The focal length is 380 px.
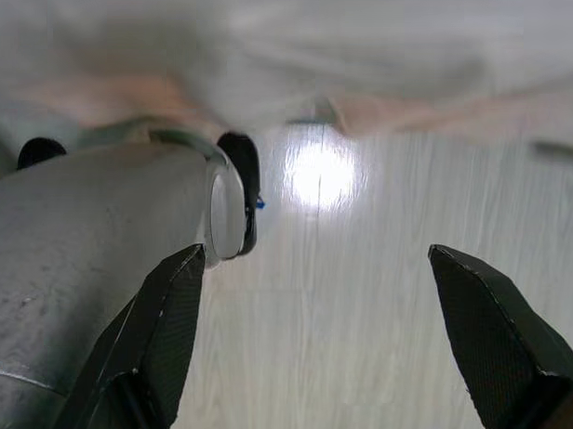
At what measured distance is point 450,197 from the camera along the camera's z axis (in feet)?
2.005

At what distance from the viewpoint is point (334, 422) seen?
0.680 m

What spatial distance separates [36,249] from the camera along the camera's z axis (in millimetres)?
103

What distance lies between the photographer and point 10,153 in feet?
1.733

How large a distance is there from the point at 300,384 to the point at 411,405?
0.688 feet

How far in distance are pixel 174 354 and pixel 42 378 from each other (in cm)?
2.9

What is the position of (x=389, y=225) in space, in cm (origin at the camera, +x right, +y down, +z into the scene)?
(16.9, 1.7, 61.5)

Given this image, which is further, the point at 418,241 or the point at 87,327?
the point at 418,241

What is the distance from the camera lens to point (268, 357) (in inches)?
25.42

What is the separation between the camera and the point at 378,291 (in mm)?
637

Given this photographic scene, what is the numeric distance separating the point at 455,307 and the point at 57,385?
0.097 metres

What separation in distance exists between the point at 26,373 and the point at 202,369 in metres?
0.615

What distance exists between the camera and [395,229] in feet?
2.024

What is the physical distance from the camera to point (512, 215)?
0.623 m

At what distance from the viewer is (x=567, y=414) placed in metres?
0.066

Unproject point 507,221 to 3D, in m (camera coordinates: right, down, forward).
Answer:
(0.369, 0.011, 0.623)

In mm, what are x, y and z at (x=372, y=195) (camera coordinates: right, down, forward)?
(139, -31, 605)

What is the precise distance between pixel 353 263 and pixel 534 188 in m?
0.324

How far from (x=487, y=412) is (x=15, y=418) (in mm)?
98

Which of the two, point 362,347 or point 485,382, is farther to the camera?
point 362,347
